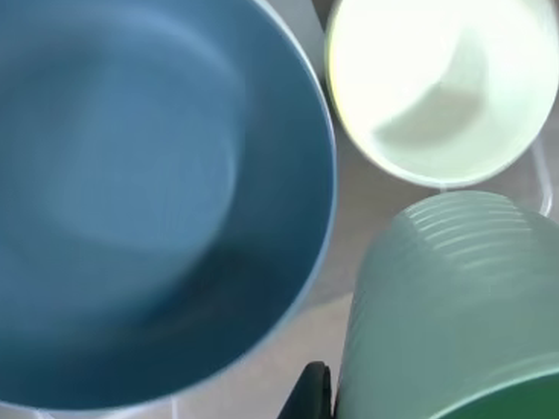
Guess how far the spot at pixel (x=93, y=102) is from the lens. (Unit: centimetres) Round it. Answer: 26 centimetres
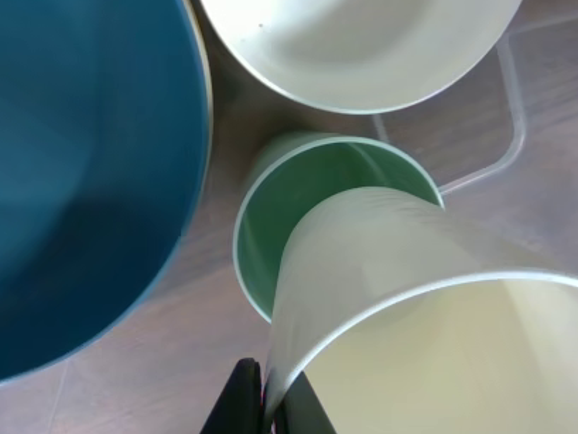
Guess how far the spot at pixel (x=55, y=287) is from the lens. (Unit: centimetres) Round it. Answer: 20 centimetres
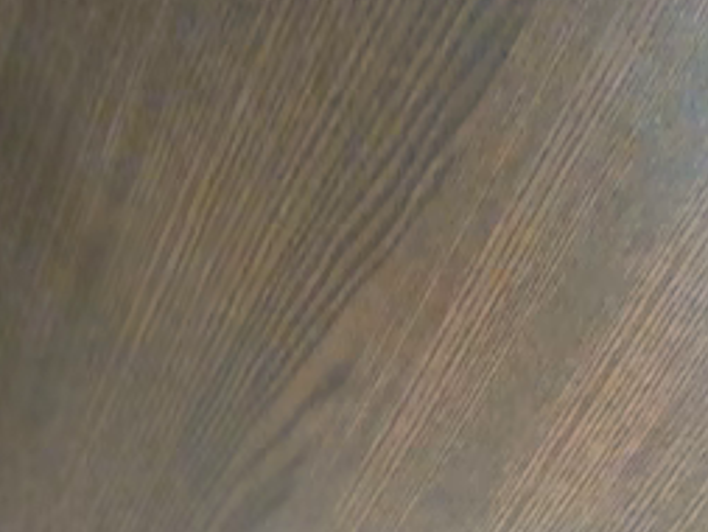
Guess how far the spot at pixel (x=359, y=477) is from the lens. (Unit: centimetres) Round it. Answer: 31 centimetres
